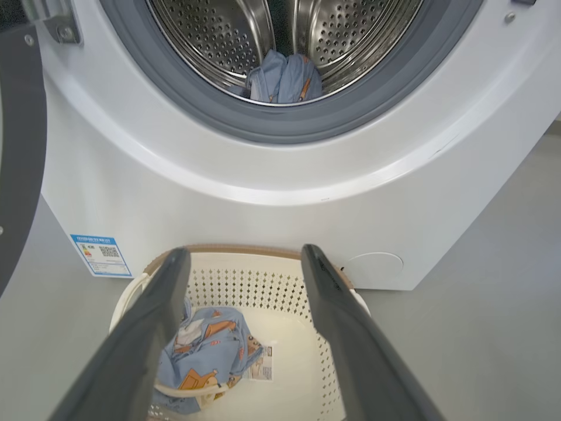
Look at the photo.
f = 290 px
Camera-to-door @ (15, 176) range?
200 millimetres
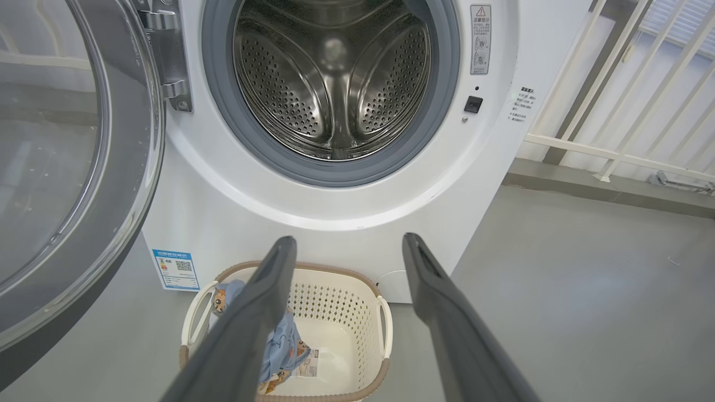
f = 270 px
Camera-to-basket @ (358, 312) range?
524 millimetres
